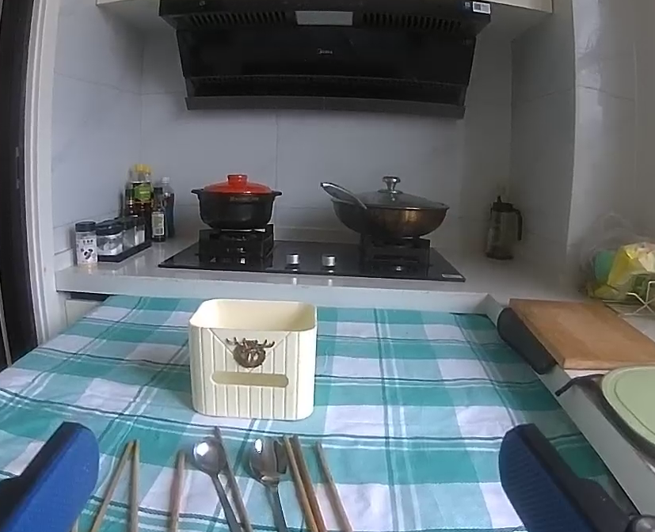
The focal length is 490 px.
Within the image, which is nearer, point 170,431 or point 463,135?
point 170,431

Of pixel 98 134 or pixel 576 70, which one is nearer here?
pixel 576 70

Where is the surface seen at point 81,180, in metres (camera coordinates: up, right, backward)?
(0.239, -0.663, -1.190)

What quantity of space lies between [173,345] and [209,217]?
1.809ft

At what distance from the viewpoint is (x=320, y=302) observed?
42.44 inches

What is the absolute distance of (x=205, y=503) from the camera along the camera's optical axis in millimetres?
434

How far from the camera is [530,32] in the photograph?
130.1 cm

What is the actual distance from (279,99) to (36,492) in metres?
1.542

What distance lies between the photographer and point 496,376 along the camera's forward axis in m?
0.763

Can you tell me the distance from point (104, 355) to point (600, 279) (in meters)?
1.048

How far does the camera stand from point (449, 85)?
1.411 meters

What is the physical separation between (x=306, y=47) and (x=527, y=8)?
654 mm

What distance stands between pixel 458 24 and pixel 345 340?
0.934 m

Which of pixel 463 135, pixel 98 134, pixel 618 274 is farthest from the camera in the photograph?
pixel 463 135

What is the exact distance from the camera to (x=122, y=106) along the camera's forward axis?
1.408 metres

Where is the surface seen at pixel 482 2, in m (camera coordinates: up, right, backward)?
(0.701, 0.422, -1.116)

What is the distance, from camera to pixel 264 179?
161.0 centimetres

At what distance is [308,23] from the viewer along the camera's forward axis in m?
1.276

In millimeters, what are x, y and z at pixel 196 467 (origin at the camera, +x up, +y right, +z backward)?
(-225, -145, -496)

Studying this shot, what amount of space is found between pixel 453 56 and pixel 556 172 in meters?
0.466

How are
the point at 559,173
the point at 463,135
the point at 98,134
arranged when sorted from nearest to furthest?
the point at 559,173 → the point at 98,134 → the point at 463,135

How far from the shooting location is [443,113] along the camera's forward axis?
146.8 cm

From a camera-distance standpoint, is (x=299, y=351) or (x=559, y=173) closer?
(x=299, y=351)
